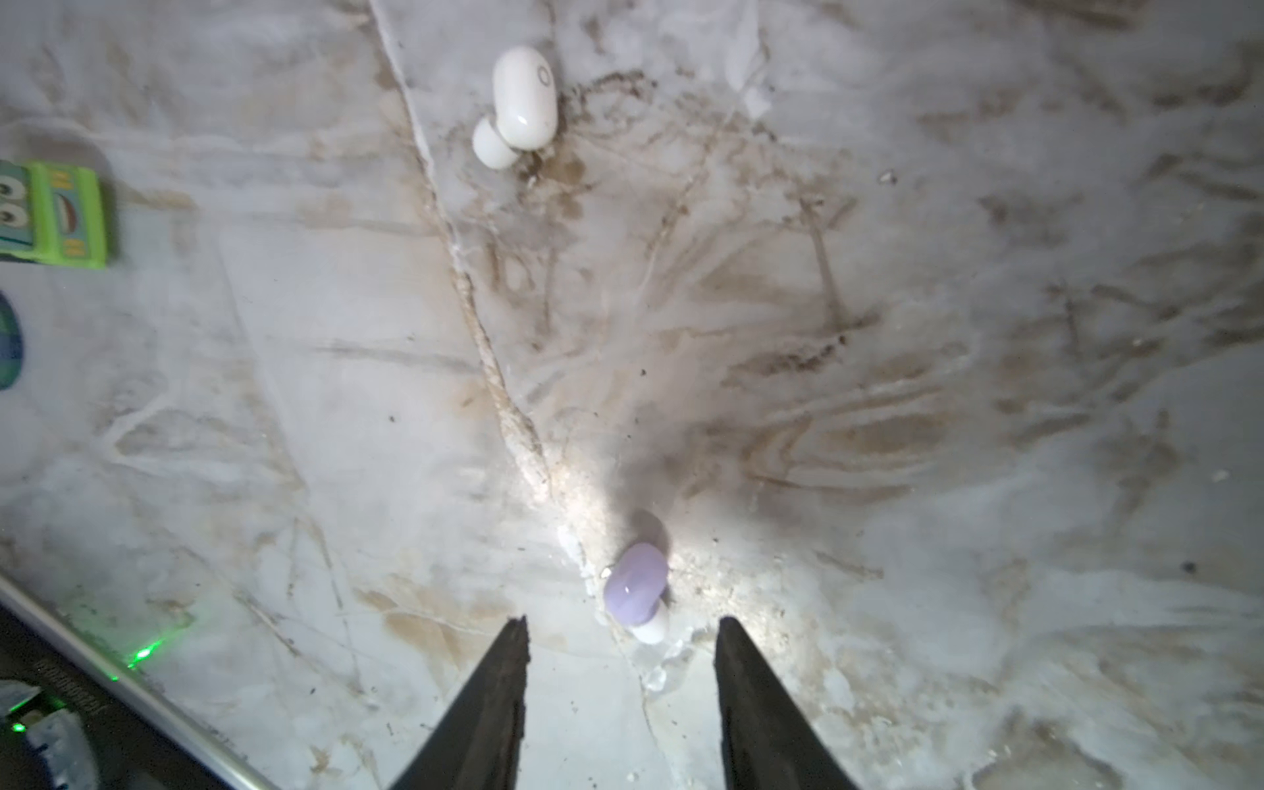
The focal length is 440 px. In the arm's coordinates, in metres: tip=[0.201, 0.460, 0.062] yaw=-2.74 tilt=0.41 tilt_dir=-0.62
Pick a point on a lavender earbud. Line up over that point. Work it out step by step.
Lavender earbud: at (636, 591)
Spot straight below the gripper: (643, 563)
Gap right in the image ≈ -0.002 m
Gap up in the image ≈ -0.007 m
Image right, in the arm's axes = (cos(yaw), sin(yaw)) = (cos(-2.74), sin(-2.74)) = (-0.920, -0.391)
Image up, in the arm's axes = (-sin(yaw), cos(yaw)) = (0.391, -0.920)
Move = gap right * image right + gap up * image up = -0.002 * (-0.920, -0.391) + (-0.007) * (0.391, -0.920) = (-0.001, 0.007) m
New position = tip + move = (0.201, 0.460) + (-0.001, 0.007) = (0.200, 0.467) m
Length of the move = sqrt((-0.001)^2 + 0.007^2) = 0.007 m
Lined up to begin with (within 0.02 m)? 0.007 < 0.02, so yes
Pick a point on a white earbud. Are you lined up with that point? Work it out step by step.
White earbud: at (524, 96)
Spot straight below the gripper: (643, 563)
Gap right in the image ≈ -0.028 m
Gap up in the image ≈ 0.115 m
Image right, in the arm's axes = (cos(yaw), sin(yaw)) = (cos(-2.74), sin(-2.74)) = (-0.920, -0.391)
Image up, in the arm's axes = (-sin(yaw), cos(yaw)) = (0.391, -0.920)
Move = gap right * image right + gap up * image up = -0.028 * (-0.920, -0.391) + 0.115 * (0.391, -0.920) = (0.071, -0.095) m
New position = tip + move = (0.201, 0.460) + (0.071, -0.095) = (0.272, 0.365) m
Length of the move = sqrt(0.071^2 + (-0.095)^2) = 0.119 m
Lined up (within 0.02 m)? 0.119 >= 0.02, so no
